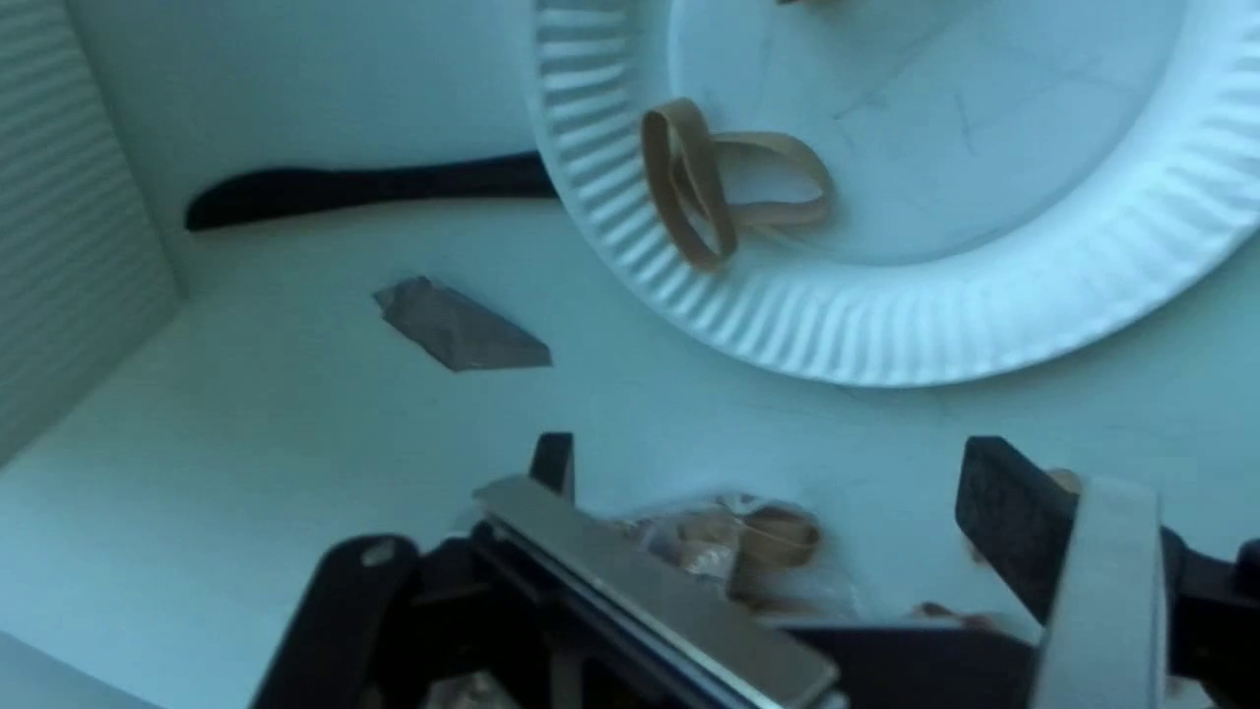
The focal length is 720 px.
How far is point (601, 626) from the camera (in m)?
0.086
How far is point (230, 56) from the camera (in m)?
0.248
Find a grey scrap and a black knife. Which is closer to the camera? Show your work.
Grey scrap: at (463, 326), depth ≈ 29.7 cm
Black knife: at (373, 188), depth ≈ 26.3 cm
Comparison: 26.3 < 29.7
Answer: black knife
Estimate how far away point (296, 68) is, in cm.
24.6
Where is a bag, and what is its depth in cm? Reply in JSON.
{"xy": [727, 541], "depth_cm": 30.7}
